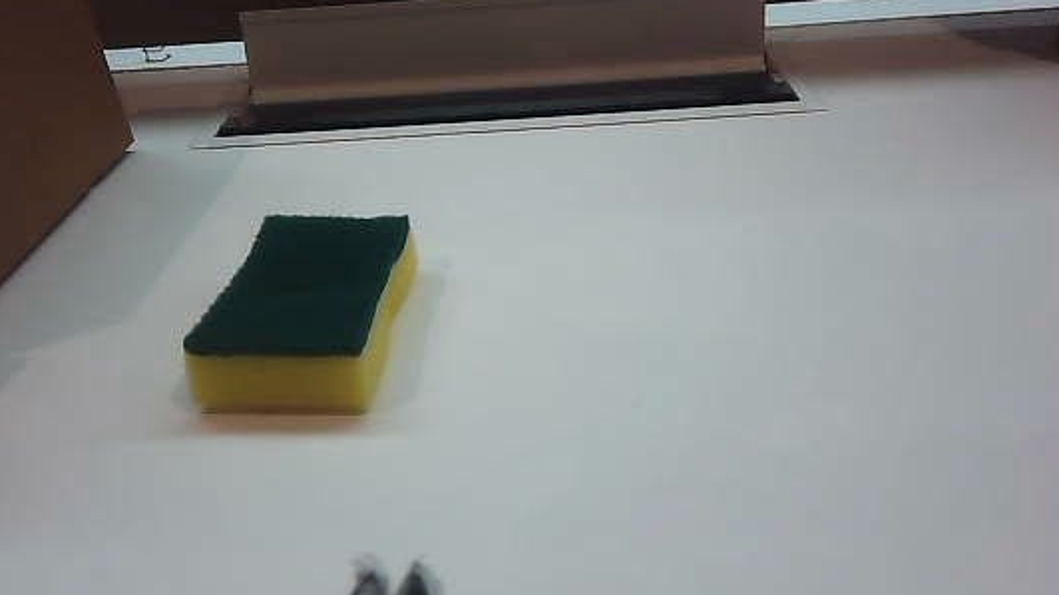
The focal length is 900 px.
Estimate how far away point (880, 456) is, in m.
0.31
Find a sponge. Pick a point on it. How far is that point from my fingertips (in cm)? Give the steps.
Where the fingertips would meet: at (398, 582), depth ≈ 9.6 cm
Sponge: at (307, 313), depth ≈ 35.7 cm
Forward = object depth − fingertip depth = 35.7 − 9.6 = 26.1 cm
Right of the fingertips ≈ -6.0 cm
Down from the fingertips ≈ -0.4 cm
Straight-line distance = √(forward² + right² + down²) = √(26.1² + (-6.0)² + (-0.4)²) = 26.8 cm
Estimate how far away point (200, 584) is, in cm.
28.2
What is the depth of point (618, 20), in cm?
64.6
